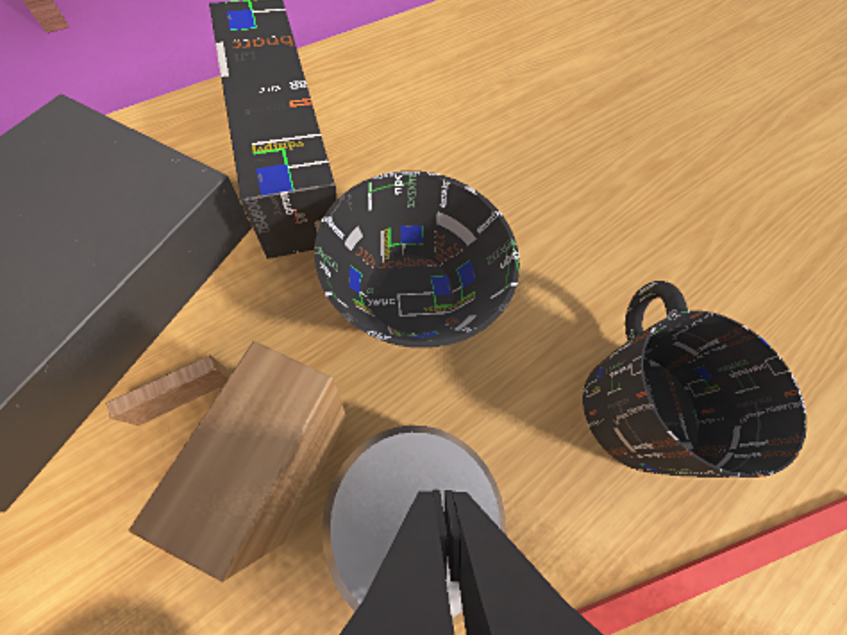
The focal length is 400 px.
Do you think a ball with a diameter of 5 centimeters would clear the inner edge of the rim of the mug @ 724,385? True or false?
True.
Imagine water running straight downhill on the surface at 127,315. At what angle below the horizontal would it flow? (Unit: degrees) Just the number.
90
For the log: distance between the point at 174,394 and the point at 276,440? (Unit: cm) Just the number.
11
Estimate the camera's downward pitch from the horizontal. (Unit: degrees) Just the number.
66
